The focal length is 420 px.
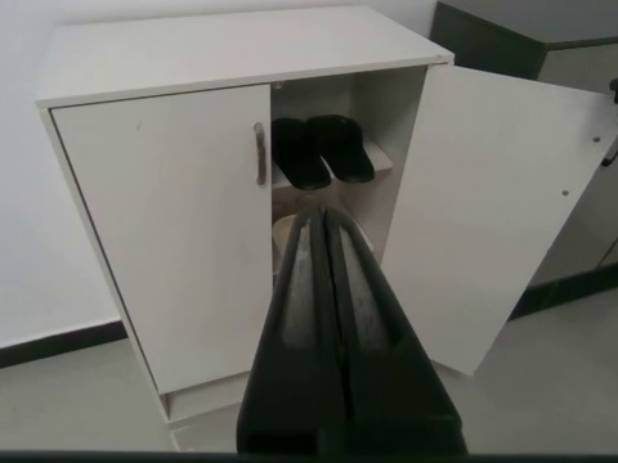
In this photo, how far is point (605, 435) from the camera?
1138mm

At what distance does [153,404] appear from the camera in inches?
42.97

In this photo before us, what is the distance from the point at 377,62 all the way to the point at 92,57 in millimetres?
395

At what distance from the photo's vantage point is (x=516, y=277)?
81.9 cm

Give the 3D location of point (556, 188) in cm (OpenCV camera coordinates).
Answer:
(39.2, -6.8, 68.7)

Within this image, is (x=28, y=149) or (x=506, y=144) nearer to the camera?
(x=506, y=144)

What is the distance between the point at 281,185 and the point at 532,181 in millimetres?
415

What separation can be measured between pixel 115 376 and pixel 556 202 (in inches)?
44.21

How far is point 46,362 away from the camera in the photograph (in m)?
1.14

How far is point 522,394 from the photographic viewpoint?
3.938 feet

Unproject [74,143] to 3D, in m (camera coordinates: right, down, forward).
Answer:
(-0.294, -0.110, 0.513)

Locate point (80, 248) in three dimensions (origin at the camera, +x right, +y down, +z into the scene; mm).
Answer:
(-546, 42, 979)

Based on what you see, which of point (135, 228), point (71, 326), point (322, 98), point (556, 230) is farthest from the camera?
point (71, 326)

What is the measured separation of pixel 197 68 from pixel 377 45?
0.903 feet

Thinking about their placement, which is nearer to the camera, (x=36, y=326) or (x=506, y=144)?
(x=506, y=144)

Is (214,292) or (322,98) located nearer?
(214,292)

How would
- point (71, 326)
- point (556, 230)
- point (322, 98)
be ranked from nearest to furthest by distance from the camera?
point (556, 230), point (322, 98), point (71, 326)

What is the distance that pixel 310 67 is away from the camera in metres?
0.57

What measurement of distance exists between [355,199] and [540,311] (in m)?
0.81

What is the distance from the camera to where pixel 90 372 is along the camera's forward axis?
3.719ft

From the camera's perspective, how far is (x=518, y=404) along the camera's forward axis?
117.8cm

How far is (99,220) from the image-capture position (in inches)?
23.44

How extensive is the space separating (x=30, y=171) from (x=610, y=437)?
5.053ft
